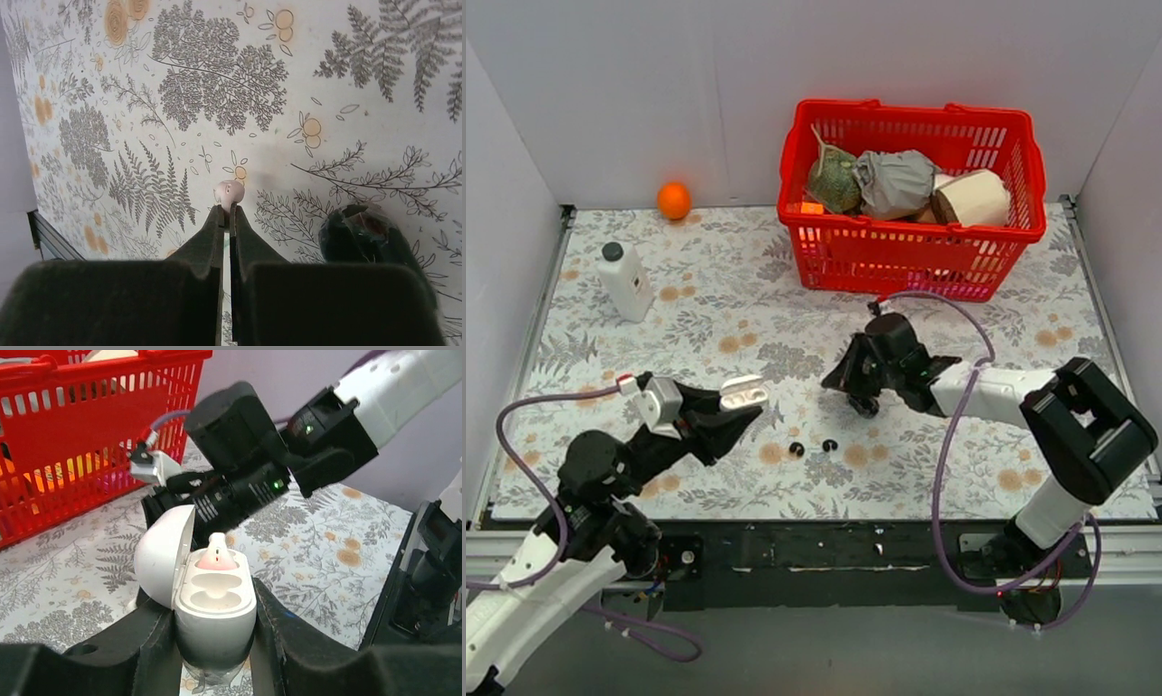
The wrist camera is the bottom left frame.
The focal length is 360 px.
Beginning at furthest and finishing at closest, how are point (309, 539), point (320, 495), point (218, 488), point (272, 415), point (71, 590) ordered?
point (272, 415) → point (320, 495) → point (309, 539) → point (71, 590) → point (218, 488)

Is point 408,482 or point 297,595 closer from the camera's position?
point 297,595

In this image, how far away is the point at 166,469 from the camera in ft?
1.312

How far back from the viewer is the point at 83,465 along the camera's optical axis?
1.674ft

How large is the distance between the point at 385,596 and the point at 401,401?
0.310 m

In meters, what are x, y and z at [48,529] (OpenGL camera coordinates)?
(-0.279, -0.010, -0.530)

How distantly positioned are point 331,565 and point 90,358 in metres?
0.508

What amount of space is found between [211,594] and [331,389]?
11.36 inches

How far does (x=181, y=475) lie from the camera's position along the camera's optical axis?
0.391 m

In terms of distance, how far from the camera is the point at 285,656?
6.9 centimetres

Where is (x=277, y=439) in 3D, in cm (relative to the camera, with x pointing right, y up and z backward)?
(4.2, 7.5, -32.2)

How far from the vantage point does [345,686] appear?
4.0cm

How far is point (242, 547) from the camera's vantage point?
0.561m

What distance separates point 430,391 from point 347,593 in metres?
0.297

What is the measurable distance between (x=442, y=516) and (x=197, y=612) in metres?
0.452

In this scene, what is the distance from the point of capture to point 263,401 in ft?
2.745

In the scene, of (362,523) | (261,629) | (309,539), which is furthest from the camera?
(362,523)

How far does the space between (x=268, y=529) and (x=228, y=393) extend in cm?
33.2

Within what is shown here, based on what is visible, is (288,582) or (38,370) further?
(288,582)

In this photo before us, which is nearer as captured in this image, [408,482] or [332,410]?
[332,410]

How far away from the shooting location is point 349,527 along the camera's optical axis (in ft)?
2.136

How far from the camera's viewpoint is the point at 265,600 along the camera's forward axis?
113 mm

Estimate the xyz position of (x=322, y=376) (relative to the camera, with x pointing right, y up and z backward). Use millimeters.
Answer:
(189, 300, -746)
